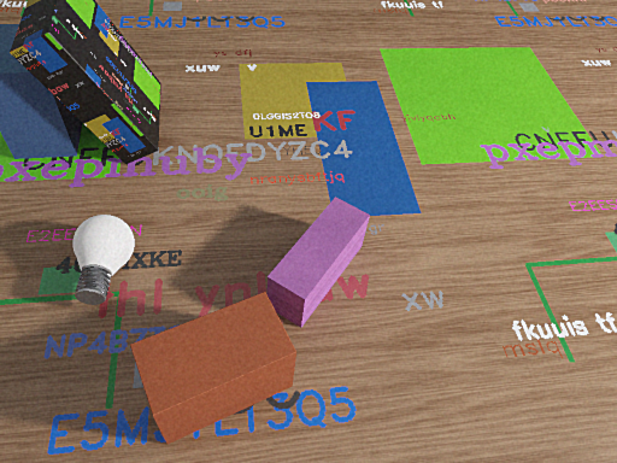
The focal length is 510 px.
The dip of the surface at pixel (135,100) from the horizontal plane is 64 degrees.
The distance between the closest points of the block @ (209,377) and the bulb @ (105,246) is 2 inches.
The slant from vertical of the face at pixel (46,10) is 64 degrees.
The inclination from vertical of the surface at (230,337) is 90 degrees.
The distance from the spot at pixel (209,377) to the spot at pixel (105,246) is 4 inches.
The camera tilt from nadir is 38 degrees.
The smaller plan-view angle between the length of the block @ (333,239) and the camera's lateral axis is 57 degrees.
